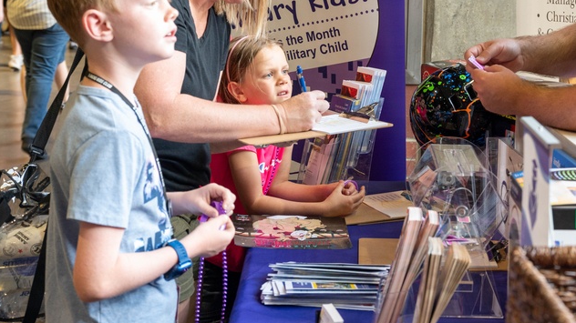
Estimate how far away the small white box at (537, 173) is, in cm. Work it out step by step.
Edge pixels: (537, 120), (536, 247)
Physical span: about 16.4 cm
Span in the image = sqrt((537 - 536)^2 + (247 - 120)^2) = 127 px
Focal length: about 810 px
Depth = focal length * physical span / span in the image = 810 * 16.4 / 127 = 104.6 cm
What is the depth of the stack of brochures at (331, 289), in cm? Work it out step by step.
Edge pixels: (263, 282), (380, 289)
Physical span: about 22.3 cm
Span in the image = sqrt((380 - 263)^2 + (289 - 282)^2) = 117 px
Depth = focal length * physical span / span in the image = 810 * 22.3 / 117 = 154.4 cm
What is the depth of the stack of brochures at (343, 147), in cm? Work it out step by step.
Edge pixels: (358, 67), (335, 182)
Physical span: about 33.5 cm
Span in the image = sqrt((358 - 335)^2 + (182 - 67)^2) = 117 px
Depth = focal length * physical span / span in the image = 810 * 33.5 / 117 = 231.9 cm
